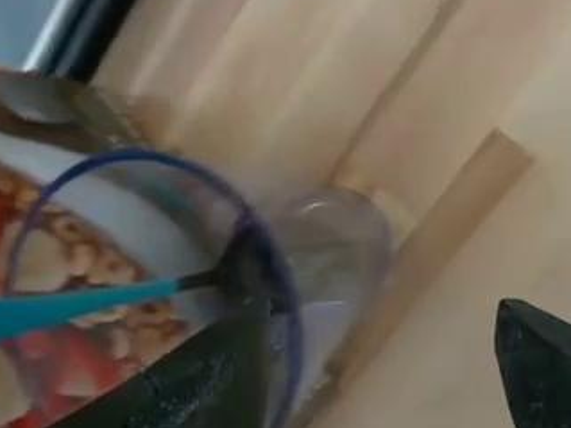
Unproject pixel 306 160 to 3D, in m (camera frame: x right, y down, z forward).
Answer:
(0.011, -0.026, 0.282)

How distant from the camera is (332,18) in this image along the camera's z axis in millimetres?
271

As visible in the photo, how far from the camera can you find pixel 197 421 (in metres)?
0.067

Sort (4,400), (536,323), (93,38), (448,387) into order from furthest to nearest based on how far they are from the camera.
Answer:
(93,38) > (448,387) > (4,400) > (536,323)

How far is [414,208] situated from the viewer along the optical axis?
0.866 feet

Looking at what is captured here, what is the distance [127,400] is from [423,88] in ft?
0.721

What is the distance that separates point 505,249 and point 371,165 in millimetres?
72

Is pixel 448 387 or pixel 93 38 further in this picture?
pixel 93 38

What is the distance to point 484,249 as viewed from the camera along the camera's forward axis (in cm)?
25.4

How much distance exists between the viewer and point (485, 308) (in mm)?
256

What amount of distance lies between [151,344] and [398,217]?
0.401 feet

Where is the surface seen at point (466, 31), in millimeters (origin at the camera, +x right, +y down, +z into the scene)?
(79, -80, 248)

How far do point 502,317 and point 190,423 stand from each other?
62mm

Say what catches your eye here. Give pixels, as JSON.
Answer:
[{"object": "clear glass", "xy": [319, 260]}]

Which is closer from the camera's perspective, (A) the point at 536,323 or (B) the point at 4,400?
(A) the point at 536,323

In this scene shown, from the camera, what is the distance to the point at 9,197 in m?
0.220

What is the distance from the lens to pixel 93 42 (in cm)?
31.2

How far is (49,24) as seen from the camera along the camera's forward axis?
0.322m
